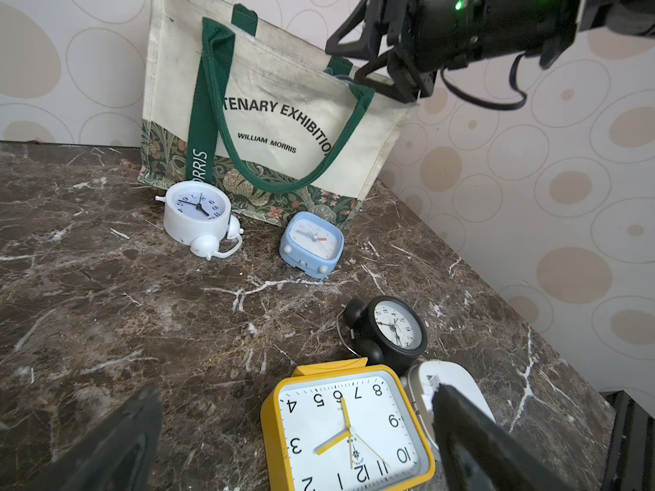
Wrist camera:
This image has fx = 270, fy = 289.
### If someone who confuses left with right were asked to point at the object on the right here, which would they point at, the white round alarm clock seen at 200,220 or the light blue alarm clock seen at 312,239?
The white round alarm clock

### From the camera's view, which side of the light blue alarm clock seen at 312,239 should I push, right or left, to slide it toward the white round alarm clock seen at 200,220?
Right

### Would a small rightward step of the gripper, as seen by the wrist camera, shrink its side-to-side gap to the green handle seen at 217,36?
No

